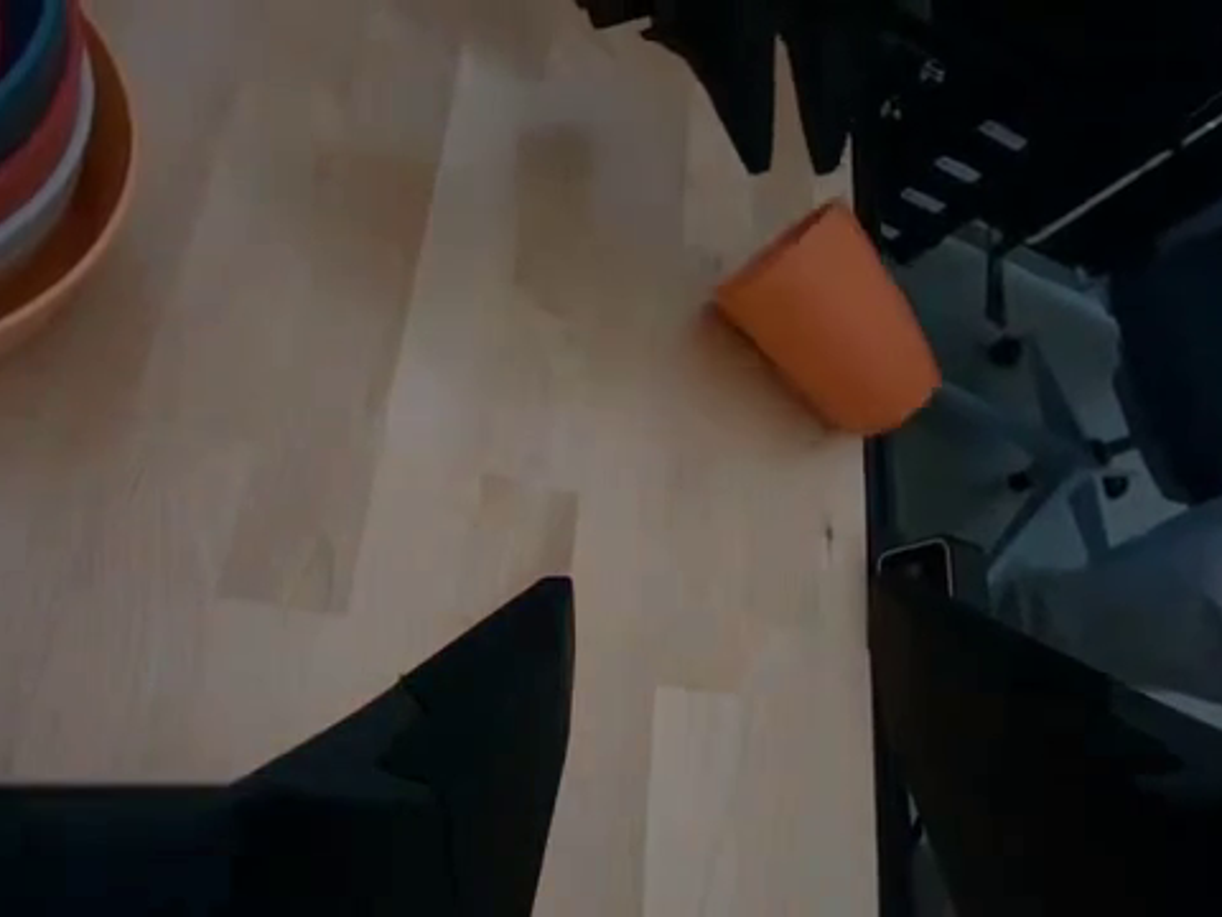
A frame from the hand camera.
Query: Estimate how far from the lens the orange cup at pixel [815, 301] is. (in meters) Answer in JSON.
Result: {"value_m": 0.375}
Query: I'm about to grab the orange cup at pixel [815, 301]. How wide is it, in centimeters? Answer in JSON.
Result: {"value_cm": 6.6}
